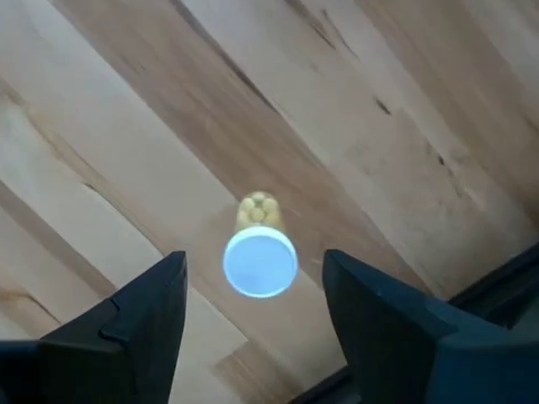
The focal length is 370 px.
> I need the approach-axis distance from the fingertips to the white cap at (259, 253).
20 millimeters
